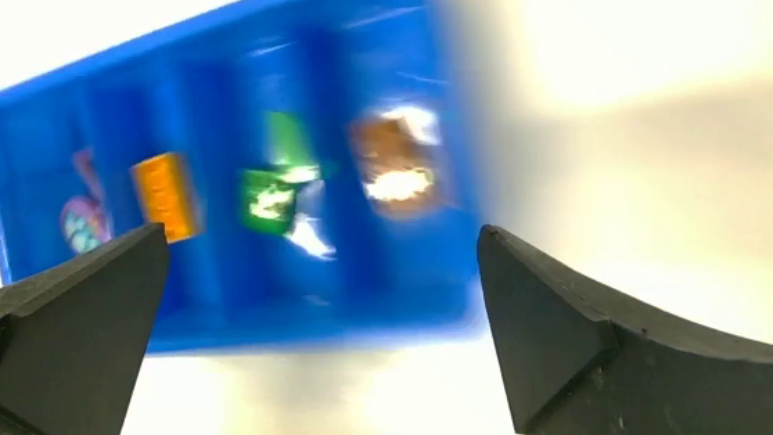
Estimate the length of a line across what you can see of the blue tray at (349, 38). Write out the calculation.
True span ≈ 18.9 cm
Edge pixels: (194, 19), (264, 344)
Span in pixels = √((264 − 194)² + (344 − 19)²) = 332 px
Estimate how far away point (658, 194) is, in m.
0.30
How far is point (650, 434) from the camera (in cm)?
6.7
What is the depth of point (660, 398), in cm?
6.5
